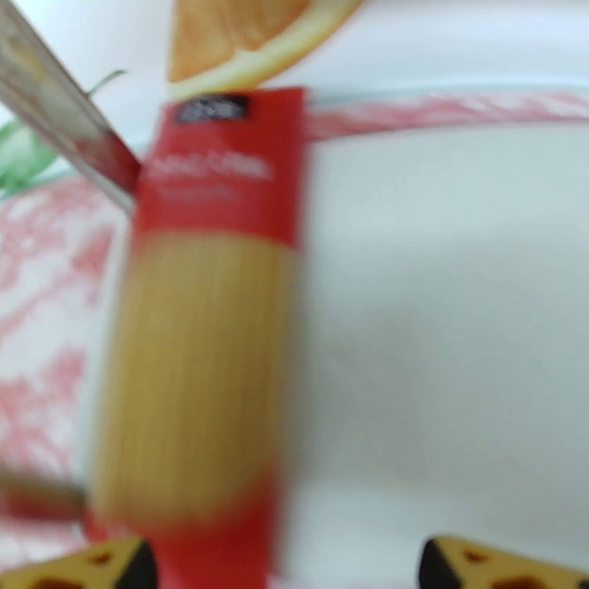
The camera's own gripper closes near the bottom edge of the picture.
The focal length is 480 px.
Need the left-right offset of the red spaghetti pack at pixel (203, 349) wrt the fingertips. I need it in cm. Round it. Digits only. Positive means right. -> -3
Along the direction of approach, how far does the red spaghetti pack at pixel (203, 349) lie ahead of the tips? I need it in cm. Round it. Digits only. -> 9
